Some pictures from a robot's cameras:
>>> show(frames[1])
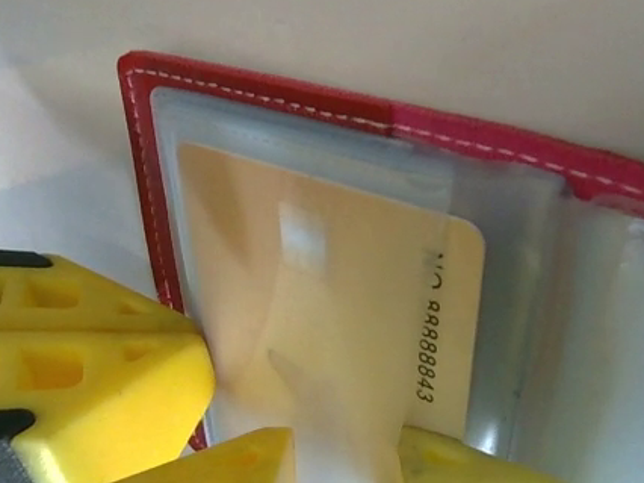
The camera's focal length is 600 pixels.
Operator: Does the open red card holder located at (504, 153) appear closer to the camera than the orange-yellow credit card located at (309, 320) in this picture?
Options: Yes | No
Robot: Yes
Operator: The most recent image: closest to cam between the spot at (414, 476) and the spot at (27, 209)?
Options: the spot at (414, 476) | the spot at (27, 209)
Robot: the spot at (414, 476)
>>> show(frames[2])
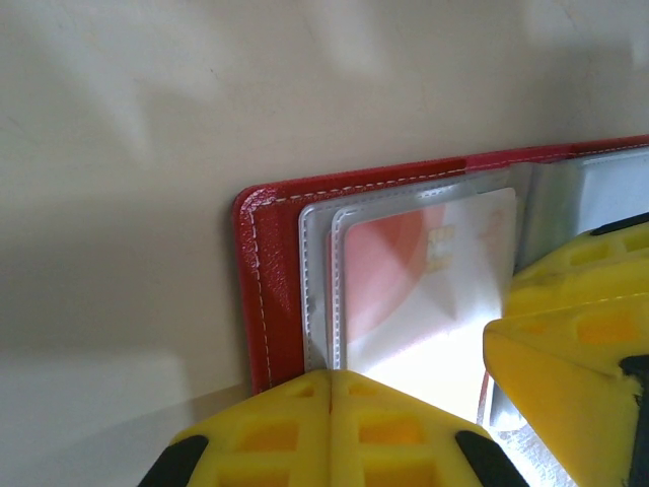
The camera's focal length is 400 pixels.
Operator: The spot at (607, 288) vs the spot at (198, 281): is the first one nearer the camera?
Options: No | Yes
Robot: No
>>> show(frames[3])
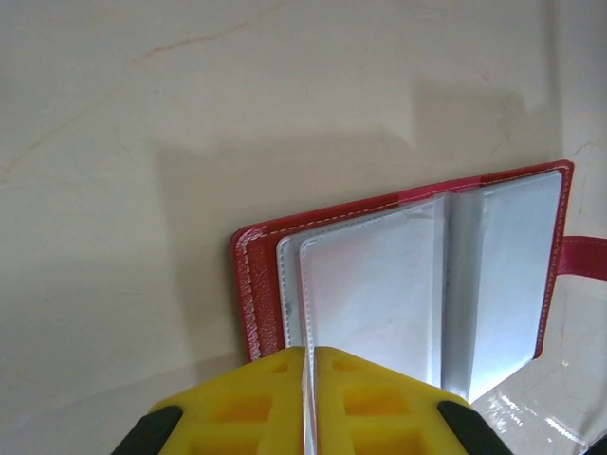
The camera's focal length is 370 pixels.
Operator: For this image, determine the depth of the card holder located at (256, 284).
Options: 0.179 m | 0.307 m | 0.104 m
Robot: 0.104 m
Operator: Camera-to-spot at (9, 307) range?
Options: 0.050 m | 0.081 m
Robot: 0.081 m
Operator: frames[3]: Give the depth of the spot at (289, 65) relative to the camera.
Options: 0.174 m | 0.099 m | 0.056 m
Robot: 0.099 m
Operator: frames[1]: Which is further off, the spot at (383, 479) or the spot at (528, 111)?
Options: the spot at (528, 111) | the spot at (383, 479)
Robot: the spot at (383, 479)
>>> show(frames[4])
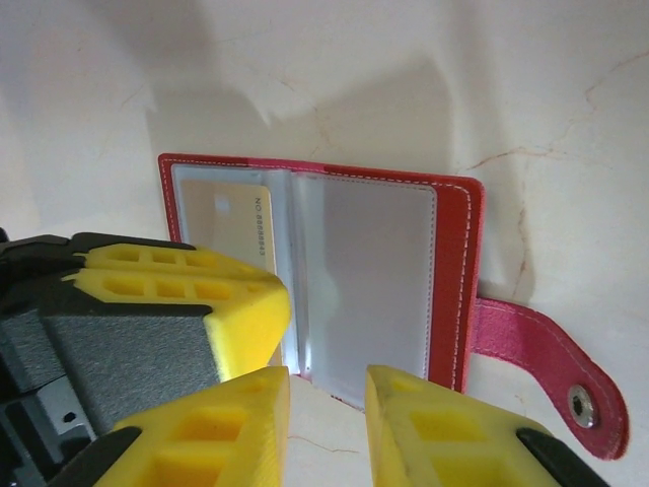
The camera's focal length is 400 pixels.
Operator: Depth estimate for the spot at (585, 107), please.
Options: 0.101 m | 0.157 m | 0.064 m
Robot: 0.101 m
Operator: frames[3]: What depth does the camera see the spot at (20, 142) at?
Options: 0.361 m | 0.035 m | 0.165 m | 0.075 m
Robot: 0.075 m
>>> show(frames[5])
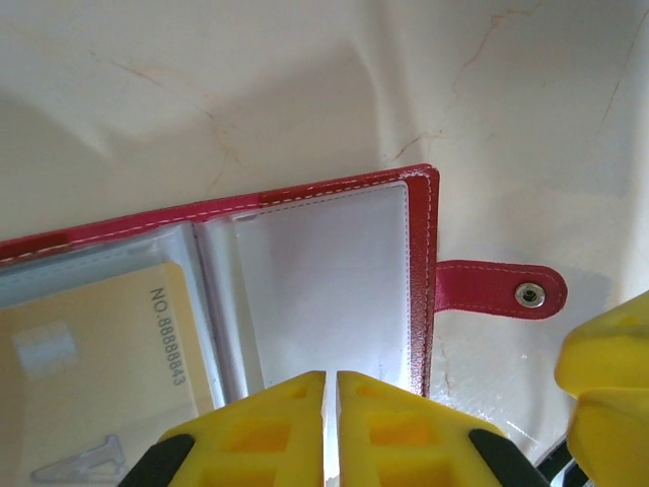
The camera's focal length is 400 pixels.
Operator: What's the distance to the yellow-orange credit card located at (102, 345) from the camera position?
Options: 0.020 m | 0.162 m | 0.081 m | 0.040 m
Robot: 0.081 m
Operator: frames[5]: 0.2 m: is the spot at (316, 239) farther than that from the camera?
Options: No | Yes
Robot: No
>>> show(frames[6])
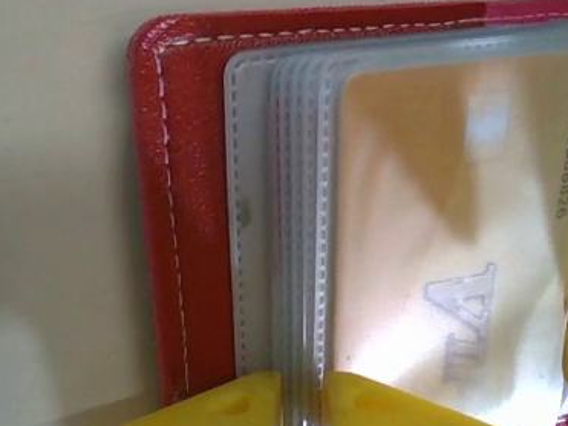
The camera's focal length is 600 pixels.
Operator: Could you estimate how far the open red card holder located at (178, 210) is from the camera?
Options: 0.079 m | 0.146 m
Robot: 0.079 m
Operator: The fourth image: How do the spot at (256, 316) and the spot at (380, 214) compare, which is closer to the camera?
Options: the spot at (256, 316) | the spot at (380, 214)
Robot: the spot at (256, 316)
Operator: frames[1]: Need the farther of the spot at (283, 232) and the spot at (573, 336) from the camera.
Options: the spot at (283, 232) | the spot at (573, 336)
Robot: the spot at (283, 232)
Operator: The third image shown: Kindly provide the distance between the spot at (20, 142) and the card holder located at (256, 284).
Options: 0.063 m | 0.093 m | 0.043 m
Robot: 0.063 m
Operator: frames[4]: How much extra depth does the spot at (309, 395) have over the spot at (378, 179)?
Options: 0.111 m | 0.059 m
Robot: 0.059 m
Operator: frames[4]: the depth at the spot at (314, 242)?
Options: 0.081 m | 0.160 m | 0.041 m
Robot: 0.160 m
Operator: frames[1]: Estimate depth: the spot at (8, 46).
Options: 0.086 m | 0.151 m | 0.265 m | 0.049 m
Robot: 0.151 m
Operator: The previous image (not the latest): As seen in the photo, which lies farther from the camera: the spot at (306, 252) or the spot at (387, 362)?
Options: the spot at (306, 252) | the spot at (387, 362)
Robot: the spot at (387, 362)
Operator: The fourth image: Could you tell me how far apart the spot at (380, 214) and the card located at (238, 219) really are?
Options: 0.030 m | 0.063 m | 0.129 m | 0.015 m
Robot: 0.063 m
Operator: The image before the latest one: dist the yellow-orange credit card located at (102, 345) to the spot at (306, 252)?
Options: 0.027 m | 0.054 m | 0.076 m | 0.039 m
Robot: 0.054 m
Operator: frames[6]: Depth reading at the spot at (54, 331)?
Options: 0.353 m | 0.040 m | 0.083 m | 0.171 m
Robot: 0.083 m
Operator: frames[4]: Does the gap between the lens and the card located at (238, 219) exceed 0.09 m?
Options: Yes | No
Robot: Yes
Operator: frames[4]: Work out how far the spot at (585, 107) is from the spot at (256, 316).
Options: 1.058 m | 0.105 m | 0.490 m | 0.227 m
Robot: 0.105 m
